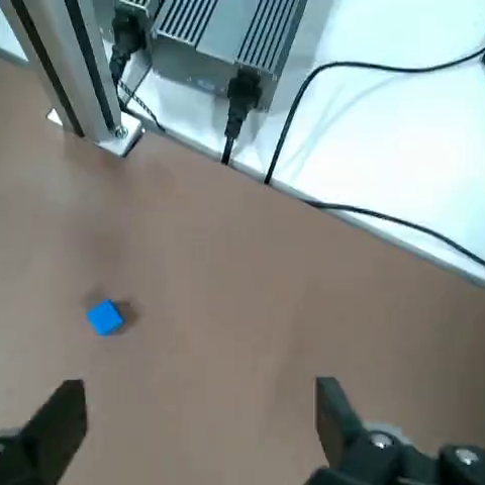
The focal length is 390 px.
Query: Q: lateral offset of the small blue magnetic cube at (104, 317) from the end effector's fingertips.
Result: 8.6cm to the left.
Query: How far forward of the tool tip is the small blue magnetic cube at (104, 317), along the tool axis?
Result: It's 14.6cm.
